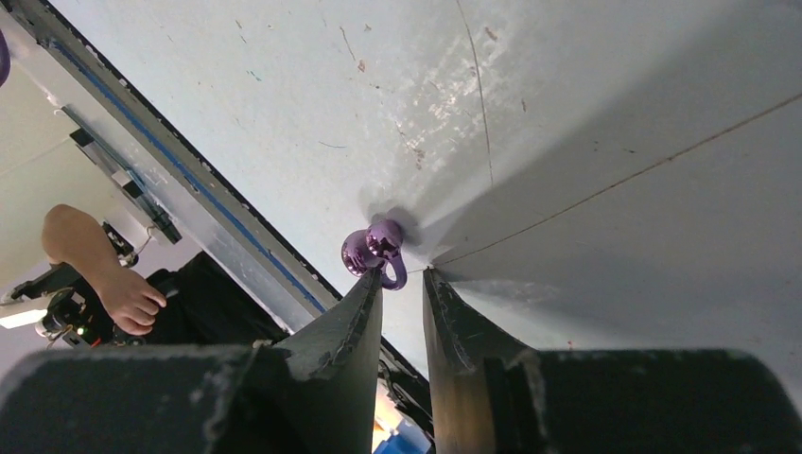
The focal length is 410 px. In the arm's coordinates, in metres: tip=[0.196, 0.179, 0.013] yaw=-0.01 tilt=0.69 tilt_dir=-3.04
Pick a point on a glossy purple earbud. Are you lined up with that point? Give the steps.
Glossy purple earbud: pixel (372, 246)
Going straight down, the gripper lands at: (403, 274)
Offset right in the picture ≈ -0.012 m
Offset up in the picture ≈ 0.009 m
Picture right, in the arm's axes = (cos(yaw), sin(yaw)) = (cos(-0.01), sin(-0.01)) = (1.000, -0.010)
Picture up, in the arm's axes = (-sin(yaw), cos(yaw)) = (0.010, 1.000)
Move = offset right · picture right + offset up · picture up = -0.012 · (1.000, -0.010) + 0.009 · (0.010, 1.000) = (-0.012, 0.009) m
Goal = tip + move = (0.196, 0.179) + (-0.012, 0.009) = (0.184, 0.188) m
Length of the move = √((-0.012)² + 0.009²) = 0.015 m
Lined up (within 0.02 m)? 0.015 < 0.02, so yes
